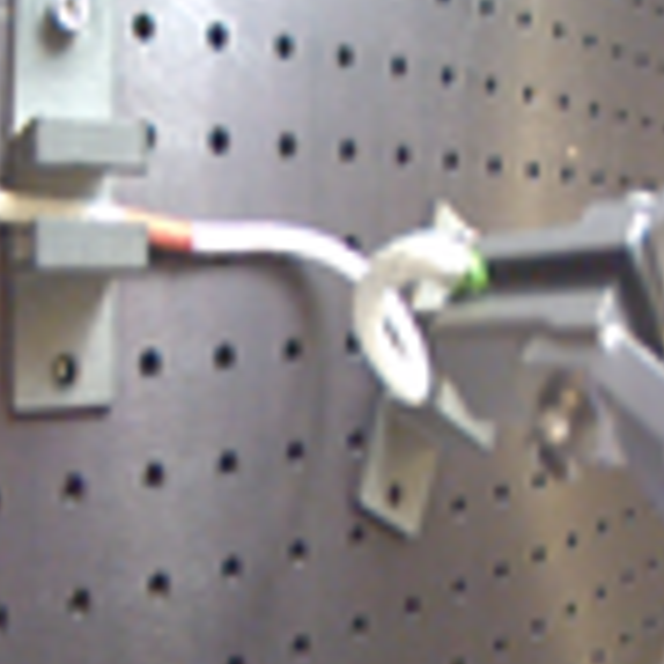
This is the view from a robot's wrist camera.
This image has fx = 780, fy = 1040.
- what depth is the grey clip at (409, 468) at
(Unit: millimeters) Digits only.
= 275
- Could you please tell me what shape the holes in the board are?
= Round
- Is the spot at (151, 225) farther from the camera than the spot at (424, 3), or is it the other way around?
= spot at (424, 3)
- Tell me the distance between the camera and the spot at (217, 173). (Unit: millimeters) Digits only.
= 233
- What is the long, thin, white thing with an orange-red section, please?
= It appears to be a cable or cord.
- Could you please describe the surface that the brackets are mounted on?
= A grey perforated board
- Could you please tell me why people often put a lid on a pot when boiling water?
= A lid traps heat, so the water boils faster.
